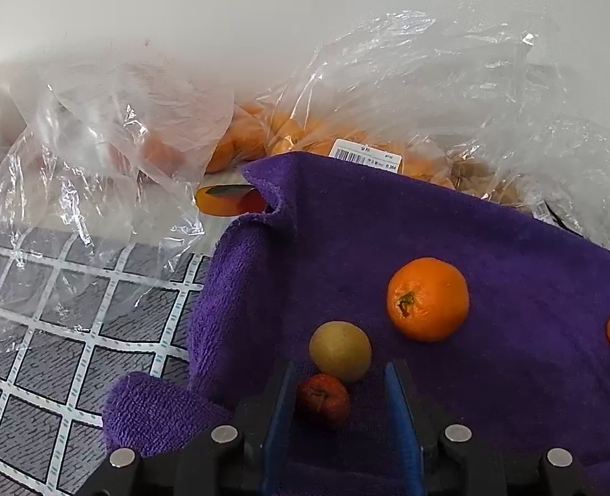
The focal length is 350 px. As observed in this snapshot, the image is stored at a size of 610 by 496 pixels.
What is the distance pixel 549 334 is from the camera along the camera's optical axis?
0.600ft

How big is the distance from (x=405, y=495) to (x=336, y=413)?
43 mm

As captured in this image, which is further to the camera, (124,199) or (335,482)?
(124,199)

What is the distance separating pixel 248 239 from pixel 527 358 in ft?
0.564

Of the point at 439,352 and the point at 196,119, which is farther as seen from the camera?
the point at 196,119

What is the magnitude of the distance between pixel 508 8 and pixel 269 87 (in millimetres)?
268

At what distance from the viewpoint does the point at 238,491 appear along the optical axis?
0.060 metres

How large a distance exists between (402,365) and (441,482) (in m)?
0.045

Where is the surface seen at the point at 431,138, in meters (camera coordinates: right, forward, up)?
(0.116, 0.299, 0.106)

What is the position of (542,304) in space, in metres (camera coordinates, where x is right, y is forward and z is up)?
(0.172, 0.205, -0.038)

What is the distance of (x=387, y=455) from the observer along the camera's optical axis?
0.391 ft

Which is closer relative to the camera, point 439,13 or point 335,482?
point 335,482

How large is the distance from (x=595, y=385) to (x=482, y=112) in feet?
0.875

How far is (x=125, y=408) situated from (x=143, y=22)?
0.373m

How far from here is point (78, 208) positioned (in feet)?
0.594

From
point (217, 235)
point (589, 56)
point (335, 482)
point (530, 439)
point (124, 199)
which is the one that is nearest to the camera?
point (335, 482)

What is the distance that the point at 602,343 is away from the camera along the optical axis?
0.182 m

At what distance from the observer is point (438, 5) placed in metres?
0.264

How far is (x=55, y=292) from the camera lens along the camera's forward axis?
0.509ft

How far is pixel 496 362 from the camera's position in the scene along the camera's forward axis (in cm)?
16.2

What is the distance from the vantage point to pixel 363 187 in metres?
0.232

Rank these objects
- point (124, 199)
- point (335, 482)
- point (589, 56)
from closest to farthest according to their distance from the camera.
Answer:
1. point (335, 482)
2. point (124, 199)
3. point (589, 56)

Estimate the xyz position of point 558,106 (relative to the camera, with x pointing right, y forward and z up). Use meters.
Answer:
(0.270, 0.280, 0.165)
